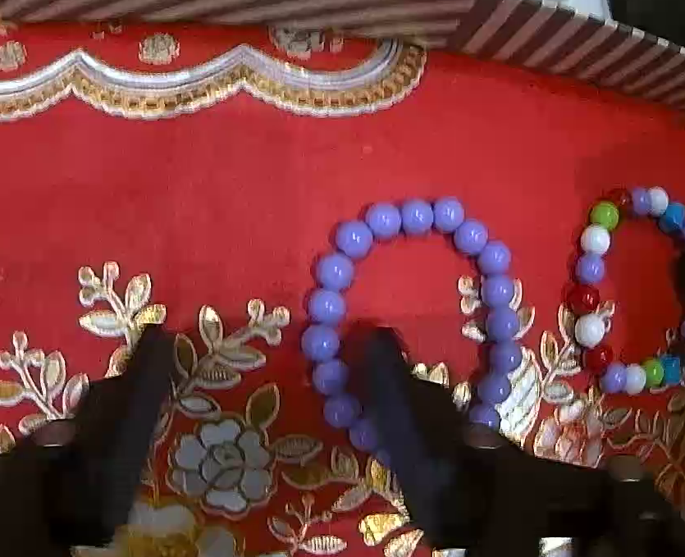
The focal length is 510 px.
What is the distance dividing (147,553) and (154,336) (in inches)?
2.56

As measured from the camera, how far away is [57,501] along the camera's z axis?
0.066 m

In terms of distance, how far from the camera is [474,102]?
14.7 cm

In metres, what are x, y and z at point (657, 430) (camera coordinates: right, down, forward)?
(0.113, 0.056, 0.148)

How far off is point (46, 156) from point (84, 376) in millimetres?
64

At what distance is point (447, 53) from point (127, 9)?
10.0 centimetres

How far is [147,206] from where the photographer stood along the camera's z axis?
0.128 metres

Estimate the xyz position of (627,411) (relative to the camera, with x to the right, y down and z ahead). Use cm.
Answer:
(9.6, 4.6, 14.6)

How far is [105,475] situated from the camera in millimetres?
74

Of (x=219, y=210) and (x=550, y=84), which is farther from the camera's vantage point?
(x=550, y=84)

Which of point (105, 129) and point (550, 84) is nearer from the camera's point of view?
point (105, 129)

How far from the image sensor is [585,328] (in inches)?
5.48

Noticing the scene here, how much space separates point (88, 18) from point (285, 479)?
147mm

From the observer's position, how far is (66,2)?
115mm

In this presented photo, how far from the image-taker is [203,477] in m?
0.124

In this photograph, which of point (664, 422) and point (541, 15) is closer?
point (541, 15)

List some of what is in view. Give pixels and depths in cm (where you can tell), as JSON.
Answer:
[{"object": "red table", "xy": [108, 218], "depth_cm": 12.6}, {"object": "purple bead bracelet", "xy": [404, 308]}]

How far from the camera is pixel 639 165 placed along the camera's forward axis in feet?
0.513
